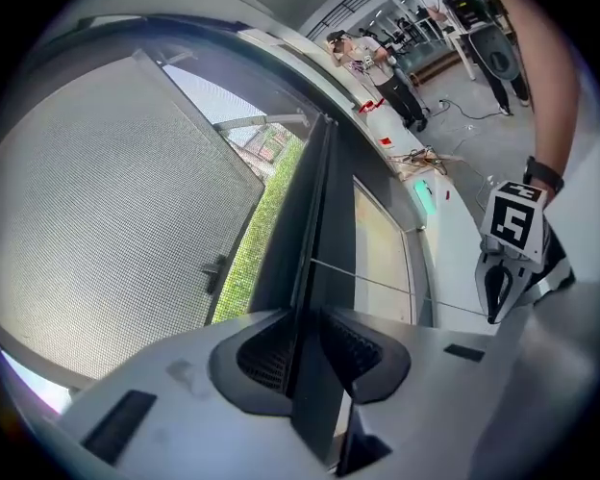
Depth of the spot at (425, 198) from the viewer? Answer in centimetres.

55.2 centimetres

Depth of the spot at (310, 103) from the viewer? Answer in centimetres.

29.4 centimetres

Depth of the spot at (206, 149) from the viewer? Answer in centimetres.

39.9 centimetres

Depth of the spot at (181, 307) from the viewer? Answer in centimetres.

30.4 centimetres

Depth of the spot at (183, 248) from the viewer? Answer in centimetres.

33.5 centimetres

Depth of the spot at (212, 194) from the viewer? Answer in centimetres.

42.4 centimetres

